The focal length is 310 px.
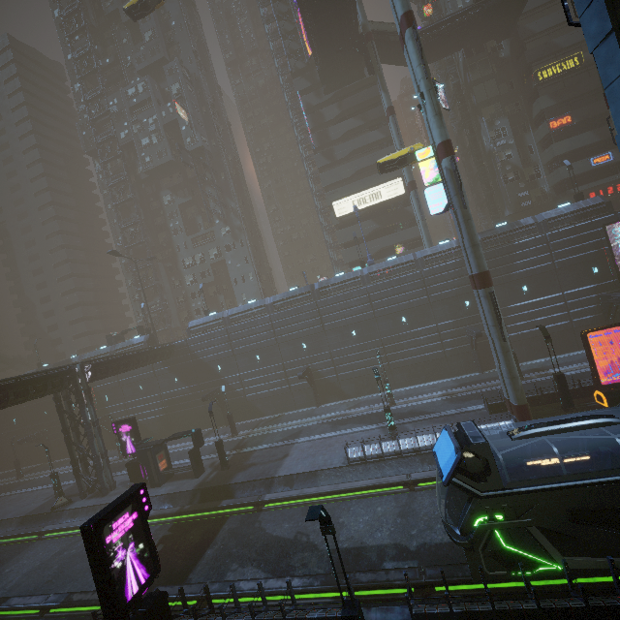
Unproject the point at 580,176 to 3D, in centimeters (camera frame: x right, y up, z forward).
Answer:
(3311, 1629, 3791)

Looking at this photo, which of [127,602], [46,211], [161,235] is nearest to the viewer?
[127,602]

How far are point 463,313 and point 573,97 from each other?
101 ft

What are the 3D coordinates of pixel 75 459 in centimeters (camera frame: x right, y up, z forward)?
(-2156, -1374, 2845)

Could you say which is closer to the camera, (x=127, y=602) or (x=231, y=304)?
(x=127, y=602)

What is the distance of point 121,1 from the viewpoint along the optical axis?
56.2 m

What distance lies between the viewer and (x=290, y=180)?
76.0 meters

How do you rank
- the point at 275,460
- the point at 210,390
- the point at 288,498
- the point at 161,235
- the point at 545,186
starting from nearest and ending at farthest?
the point at 288,498 → the point at 275,460 → the point at 210,390 → the point at 545,186 → the point at 161,235

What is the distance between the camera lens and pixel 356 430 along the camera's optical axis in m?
26.5

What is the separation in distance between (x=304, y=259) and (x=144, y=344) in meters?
43.7

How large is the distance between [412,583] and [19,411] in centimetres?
6032

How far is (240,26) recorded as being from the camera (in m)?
75.5

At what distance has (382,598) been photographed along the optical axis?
1217cm

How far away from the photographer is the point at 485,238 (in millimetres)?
32156

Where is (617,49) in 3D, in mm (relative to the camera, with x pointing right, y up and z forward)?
(6690, 5657, 6742)

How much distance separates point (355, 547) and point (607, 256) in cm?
3422

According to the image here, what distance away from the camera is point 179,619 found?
1180 centimetres

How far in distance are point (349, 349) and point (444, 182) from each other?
64.7 ft

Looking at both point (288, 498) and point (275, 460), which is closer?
point (288, 498)

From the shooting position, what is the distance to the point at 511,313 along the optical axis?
31.5m

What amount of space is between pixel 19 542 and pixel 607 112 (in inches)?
2922

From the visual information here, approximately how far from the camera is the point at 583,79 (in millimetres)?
37344

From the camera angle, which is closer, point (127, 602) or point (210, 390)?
point (127, 602)
